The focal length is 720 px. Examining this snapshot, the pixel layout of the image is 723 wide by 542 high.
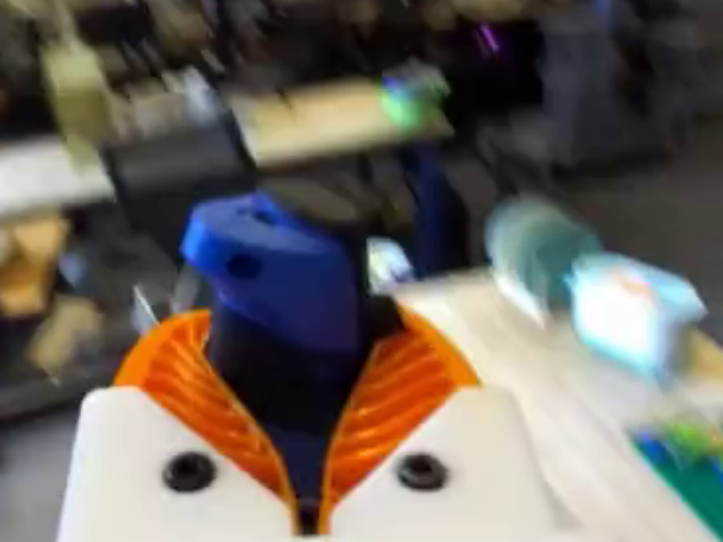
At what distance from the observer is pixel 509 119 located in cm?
402.3

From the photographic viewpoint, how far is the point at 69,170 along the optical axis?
222.4 centimetres

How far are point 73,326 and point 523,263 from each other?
680 millimetres

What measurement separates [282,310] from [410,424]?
0.04 m

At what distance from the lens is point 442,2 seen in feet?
13.61

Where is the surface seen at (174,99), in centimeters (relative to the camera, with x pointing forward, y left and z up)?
(223.4, 59.3, 54.4)

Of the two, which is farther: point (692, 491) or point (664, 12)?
point (664, 12)

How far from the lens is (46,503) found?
1.097ft

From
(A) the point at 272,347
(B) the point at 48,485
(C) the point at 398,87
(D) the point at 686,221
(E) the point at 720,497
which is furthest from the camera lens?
(D) the point at 686,221

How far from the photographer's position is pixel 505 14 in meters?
3.83

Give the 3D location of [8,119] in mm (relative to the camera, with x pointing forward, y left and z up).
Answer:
(3504, 1788, 772)

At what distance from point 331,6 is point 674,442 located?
4050mm

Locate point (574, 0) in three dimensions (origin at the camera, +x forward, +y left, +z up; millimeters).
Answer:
(3690, -1051, 1349)

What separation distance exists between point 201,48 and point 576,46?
6.504ft

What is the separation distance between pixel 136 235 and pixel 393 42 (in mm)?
2633

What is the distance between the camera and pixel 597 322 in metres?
0.83

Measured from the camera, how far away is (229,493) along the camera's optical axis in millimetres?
114

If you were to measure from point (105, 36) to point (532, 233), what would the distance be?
11.441 ft

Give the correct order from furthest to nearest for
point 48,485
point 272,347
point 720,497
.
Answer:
point 720,497, point 48,485, point 272,347

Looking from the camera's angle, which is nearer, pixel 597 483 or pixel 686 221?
pixel 597 483

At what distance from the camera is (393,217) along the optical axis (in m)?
2.96

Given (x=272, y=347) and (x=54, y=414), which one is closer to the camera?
(x=272, y=347)

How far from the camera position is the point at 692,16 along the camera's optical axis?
373.5 cm
